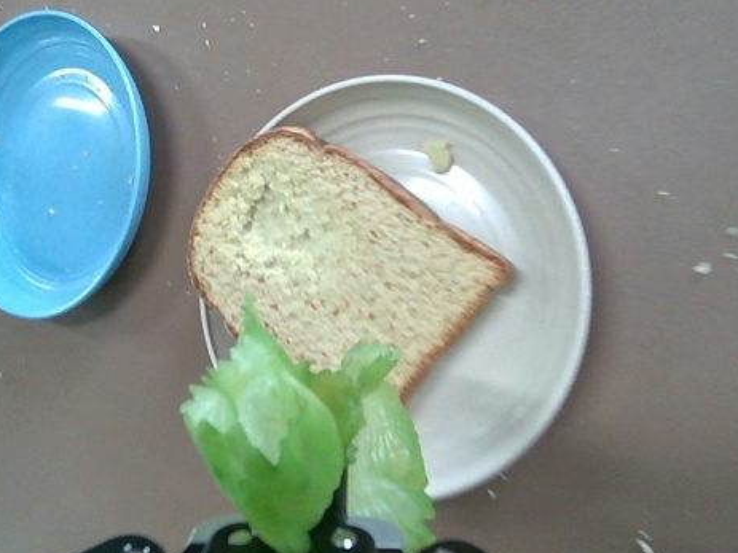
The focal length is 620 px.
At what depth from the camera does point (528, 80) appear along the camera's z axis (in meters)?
0.282

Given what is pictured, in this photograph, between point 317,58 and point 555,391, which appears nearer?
point 555,391

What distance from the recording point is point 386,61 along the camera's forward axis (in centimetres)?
31.3

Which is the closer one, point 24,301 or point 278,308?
point 278,308

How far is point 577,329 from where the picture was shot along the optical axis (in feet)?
0.818

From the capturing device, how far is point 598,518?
0.889ft

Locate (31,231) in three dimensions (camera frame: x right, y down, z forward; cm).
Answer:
(-24.0, -3.2, 42.9)

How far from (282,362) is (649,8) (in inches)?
8.90

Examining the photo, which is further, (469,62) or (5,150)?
(5,150)

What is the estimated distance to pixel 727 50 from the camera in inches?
9.77

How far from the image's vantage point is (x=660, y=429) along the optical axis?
260 mm

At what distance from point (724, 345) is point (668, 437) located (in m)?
0.044

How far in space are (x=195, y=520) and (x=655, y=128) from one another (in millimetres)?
326

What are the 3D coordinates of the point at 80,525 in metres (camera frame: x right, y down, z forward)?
(-0.197, 0.170, 0.413)

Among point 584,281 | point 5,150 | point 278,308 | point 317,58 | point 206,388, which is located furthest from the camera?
point 5,150

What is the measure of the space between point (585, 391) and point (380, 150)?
14.8 cm

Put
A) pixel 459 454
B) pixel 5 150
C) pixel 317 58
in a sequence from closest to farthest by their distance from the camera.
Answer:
pixel 459 454 → pixel 317 58 → pixel 5 150

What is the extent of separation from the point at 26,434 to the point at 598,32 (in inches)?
17.56

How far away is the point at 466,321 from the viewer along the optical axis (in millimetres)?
275

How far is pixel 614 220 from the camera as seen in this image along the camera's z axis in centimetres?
26.7

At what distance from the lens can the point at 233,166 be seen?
0.303 metres

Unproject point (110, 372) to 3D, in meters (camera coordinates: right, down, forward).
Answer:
(-0.170, 0.063, 0.400)

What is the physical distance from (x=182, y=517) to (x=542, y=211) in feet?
0.915
